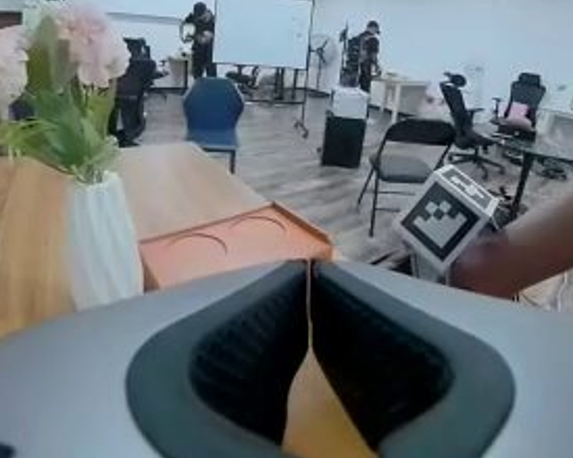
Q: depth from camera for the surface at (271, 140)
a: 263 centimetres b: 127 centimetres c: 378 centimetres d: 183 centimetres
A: c
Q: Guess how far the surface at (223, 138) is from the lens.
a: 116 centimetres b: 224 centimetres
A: b
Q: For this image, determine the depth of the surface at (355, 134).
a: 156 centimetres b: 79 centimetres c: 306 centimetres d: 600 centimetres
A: c
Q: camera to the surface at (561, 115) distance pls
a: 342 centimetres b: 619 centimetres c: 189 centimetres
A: a
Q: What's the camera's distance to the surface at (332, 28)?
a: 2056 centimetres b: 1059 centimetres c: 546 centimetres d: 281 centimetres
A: c
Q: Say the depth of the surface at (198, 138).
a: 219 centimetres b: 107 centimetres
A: a
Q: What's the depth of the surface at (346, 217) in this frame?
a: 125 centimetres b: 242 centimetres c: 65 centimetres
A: b
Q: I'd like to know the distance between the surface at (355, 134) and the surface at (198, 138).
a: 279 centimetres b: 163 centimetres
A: b
